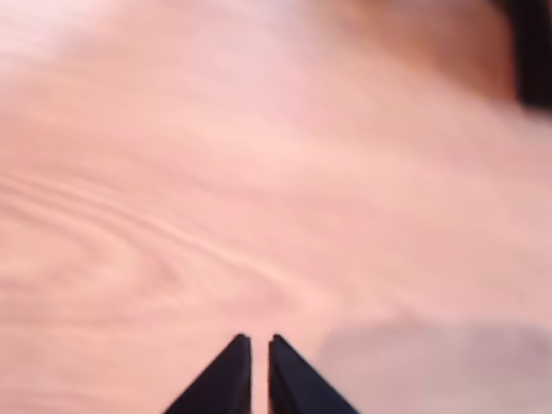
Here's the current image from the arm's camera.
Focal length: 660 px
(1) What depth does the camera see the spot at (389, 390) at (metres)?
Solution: 0.231m
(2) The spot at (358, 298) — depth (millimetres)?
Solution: 246mm
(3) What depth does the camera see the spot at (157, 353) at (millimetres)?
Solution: 223mm
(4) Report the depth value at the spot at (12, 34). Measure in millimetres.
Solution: 277mm
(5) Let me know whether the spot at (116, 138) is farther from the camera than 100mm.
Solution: yep
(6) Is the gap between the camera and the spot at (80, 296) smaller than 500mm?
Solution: yep
